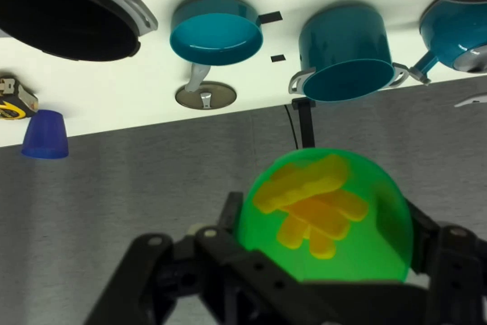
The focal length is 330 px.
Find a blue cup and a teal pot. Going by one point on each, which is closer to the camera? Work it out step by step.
Blue cup: at (47, 136), depth ≈ 58.7 cm
Teal pot: at (342, 40), depth ≈ 37.4 cm
Comparison: 37.4 < 58.7
Closer to the camera: teal pot
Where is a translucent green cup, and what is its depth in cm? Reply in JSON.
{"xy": [353, 257], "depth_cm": 15.0}
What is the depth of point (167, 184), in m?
1.110
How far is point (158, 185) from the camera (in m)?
1.114
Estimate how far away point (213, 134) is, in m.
1.097
